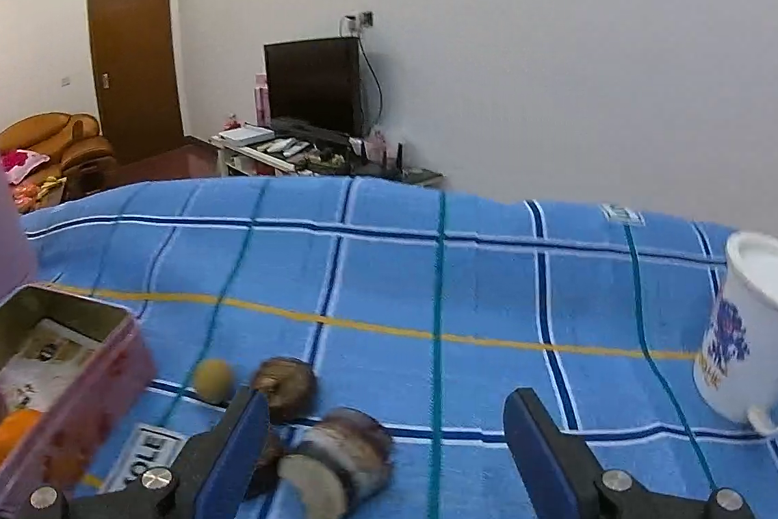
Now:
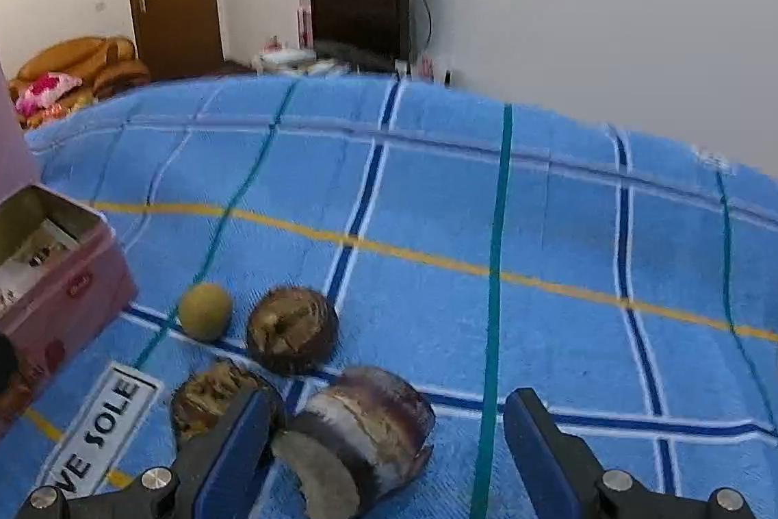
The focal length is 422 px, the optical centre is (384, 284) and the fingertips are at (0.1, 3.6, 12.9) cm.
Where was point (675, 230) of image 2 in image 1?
[590, 281]
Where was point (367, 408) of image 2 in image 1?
[346, 435]
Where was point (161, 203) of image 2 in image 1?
[161, 293]
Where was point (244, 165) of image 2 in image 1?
[229, 259]
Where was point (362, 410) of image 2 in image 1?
[343, 437]
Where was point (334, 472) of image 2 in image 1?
[326, 481]
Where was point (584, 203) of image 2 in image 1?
[509, 270]
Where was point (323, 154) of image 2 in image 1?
[294, 247]
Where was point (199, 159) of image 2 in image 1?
[189, 254]
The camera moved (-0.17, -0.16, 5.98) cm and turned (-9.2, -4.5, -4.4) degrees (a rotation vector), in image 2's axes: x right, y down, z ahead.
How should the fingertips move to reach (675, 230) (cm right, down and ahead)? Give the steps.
Same point in image 1: (590, 281)
Lens distortion: too large to triangulate
Depth ~ 20.6 cm
Right of the camera ~ 17.4 cm
Down from the camera ~ -3.2 cm
From the fingertips = (right, down, depth) - fingertips = (17.4, -3.2, 20.6) - (0.1, 3.6, 12.9) = (17.3, -6.8, 7.7) cm
Between the fingers? no
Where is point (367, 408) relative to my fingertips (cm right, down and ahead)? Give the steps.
Same point in image 1: (346, 435)
Lens distortion: too large to triangulate
Depth ~ 12.0 cm
Right of the camera = (x - centre x) * depth / focal length = (367 - 384) * 12.0 / 422 = -0.5 cm
Down from the camera = (y - centre y) * depth / focal length = (408 - 284) * 12.0 / 422 = 3.5 cm
From the fingertips = (right, down, depth) - fingertips = (-0.5, 3.5, 12.0) - (0.1, 3.6, 12.9) = (-0.6, -0.1, -0.9) cm
Between the fingers? yes
